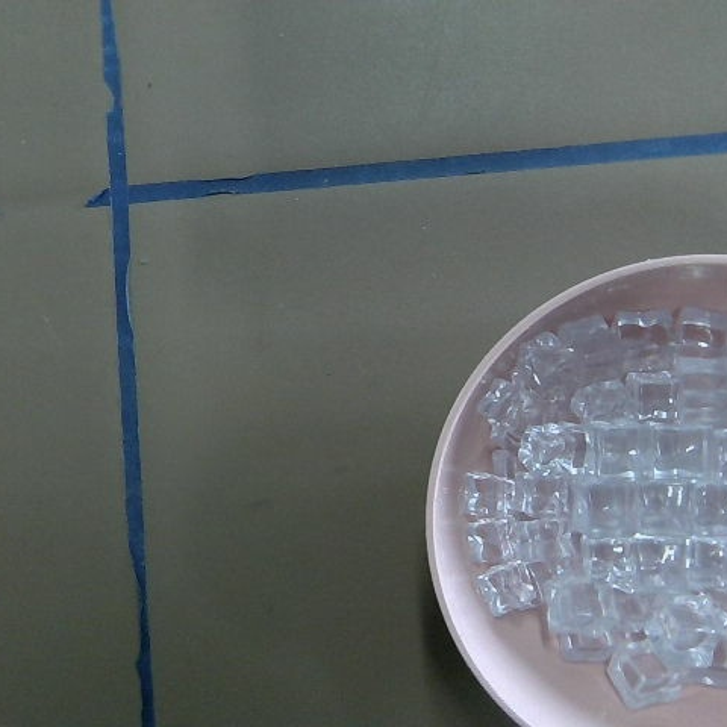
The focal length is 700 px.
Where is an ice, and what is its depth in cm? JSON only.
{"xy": [644, 682], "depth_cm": 30.9}
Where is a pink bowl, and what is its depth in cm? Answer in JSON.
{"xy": [509, 652], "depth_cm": 30.7}
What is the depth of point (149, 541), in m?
0.39
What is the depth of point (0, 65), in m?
0.39
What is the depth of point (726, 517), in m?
0.30
